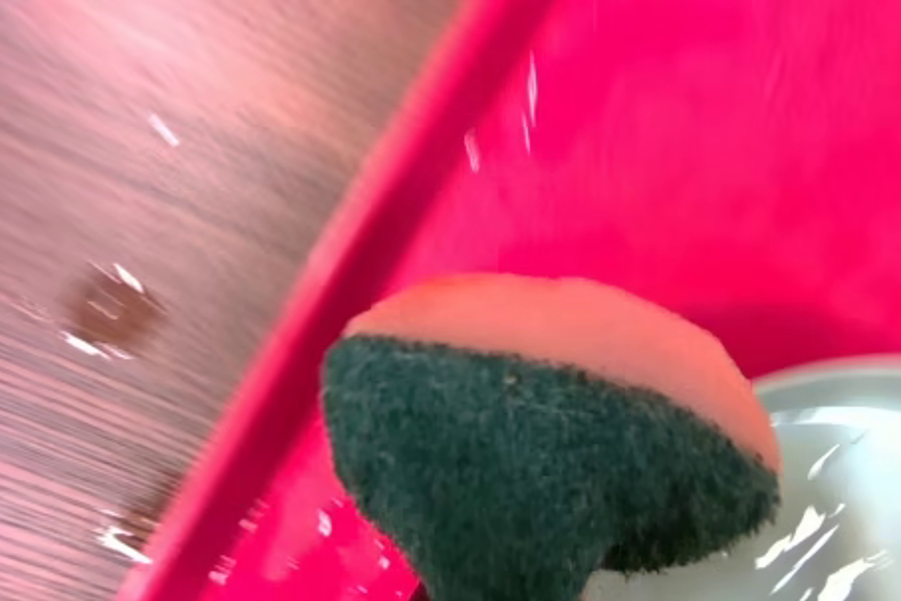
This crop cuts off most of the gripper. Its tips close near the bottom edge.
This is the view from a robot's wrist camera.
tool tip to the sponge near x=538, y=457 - 3.5 cm.
